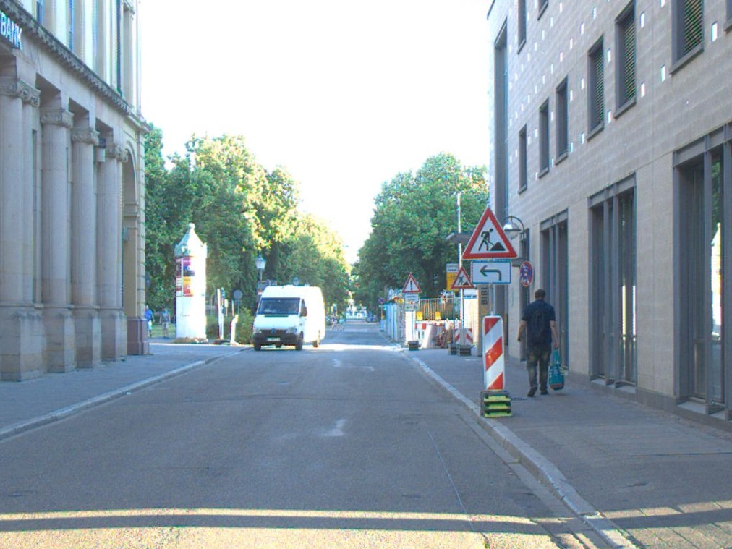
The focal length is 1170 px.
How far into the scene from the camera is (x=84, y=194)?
30371 millimetres

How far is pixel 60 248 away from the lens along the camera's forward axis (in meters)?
27.5

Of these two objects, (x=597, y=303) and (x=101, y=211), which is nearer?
(x=597, y=303)

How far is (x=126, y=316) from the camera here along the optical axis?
37.5 metres

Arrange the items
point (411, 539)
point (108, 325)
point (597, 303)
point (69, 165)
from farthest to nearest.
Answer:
point (108, 325) → point (69, 165) → point (597, 303) → point (411, 539)

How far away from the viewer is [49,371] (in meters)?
27.2

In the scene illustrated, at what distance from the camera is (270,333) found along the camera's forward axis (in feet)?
150

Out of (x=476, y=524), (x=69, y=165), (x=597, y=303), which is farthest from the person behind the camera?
(x=69, y=165)

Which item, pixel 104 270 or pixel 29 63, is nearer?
pixel 29 63

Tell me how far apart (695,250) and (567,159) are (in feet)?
28.8

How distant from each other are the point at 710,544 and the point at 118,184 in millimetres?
27975

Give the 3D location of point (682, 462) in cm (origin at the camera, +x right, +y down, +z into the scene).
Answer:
(297, 168, 1088)

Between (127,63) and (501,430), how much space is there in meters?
25.4

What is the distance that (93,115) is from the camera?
3082 centimetres

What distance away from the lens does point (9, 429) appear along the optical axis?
15.7m

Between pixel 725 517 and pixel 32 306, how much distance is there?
62.2ft

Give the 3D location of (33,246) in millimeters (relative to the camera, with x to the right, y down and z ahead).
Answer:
(-7073, -571, 24981)

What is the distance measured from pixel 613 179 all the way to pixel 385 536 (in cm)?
1288

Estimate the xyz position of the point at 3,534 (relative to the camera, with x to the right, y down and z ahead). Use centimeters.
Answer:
(-257, 176, 827)

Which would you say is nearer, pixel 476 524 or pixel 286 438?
pixel 476 524

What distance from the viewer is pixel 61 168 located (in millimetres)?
27583

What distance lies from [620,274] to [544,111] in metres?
9.03

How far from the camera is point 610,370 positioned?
2028cm
